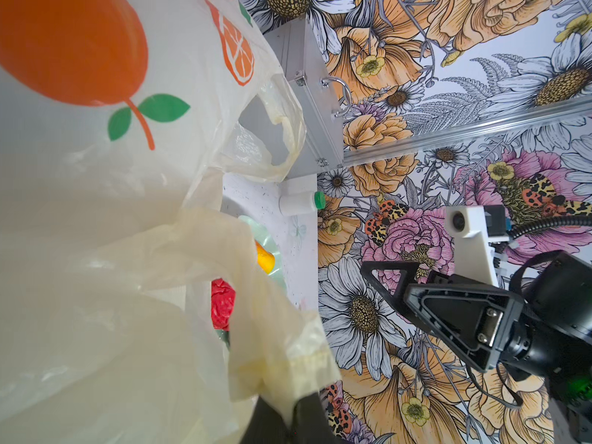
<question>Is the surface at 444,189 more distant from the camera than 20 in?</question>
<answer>Yes.</answer>
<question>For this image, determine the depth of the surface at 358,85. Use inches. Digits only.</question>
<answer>25.8</answer>
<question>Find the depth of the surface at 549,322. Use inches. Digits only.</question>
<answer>10.1</answer>
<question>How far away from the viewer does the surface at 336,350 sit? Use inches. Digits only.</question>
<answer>32.1</answer>
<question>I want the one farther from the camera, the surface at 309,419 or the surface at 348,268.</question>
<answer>surface at 348,268</answer>
